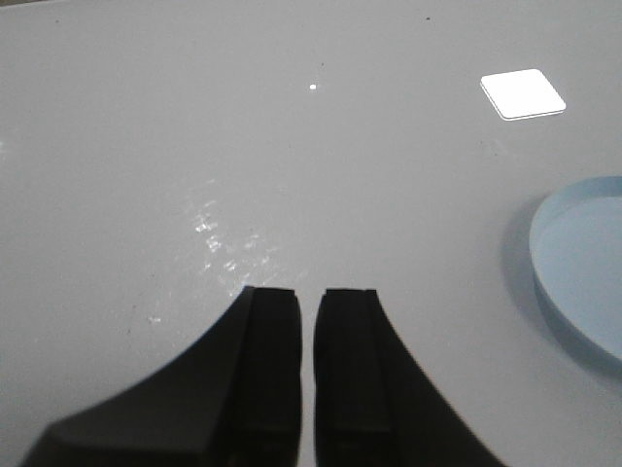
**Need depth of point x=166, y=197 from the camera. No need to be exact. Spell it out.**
forty-four centimetres

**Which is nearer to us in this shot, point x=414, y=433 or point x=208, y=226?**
point x=414, y=433

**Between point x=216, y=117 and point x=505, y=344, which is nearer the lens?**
point x=505, y=344

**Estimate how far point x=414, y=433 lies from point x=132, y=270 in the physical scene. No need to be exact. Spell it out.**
thirty-six centimetres

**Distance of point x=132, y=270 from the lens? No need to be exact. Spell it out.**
thirty-nine centimetres

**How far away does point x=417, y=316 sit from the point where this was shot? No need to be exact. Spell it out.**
thirty-six centimetres

